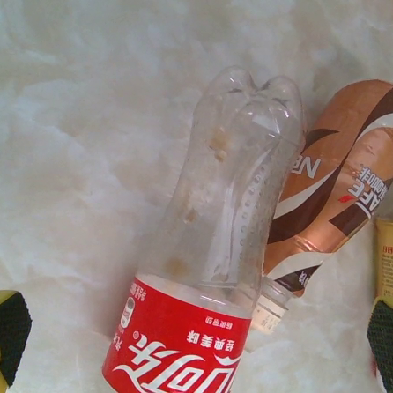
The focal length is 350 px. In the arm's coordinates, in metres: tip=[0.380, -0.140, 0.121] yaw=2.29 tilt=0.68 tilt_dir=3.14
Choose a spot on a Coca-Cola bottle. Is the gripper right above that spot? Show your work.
Coca-Cola bottle: pixel (214, 252)
Spot straight below the gripper: (105, 253)
Offset right in the picture ≈ 0.035 m
Offset up in the picture ≈ 0.007 m
Picture right, in the arm's axes = (cos(yaw), sin(yaw)) = (cos(2.29), sin(2.29)) = (-0.659, 0.752)
Picture up, in the arm's axes = (-sin(yaw), cos(yaw)) = (-0.752, -0.659)
Move = offset right × picture right + offset up × picture up = 0.035 × (-0.659, 0.752) + 0.007 × (-0.752, -0.659) = (-0.028, 0.022) m
Goal = tip + move = (0.380, -0.140) + (-0.028, 0.022) = (0.352, -0.118) m
Length of the move = √((-0.028)² + 0.022²) = 0.036 m
Lined up (within 0.02 m)? 0.036 ≥ 0.02, so no
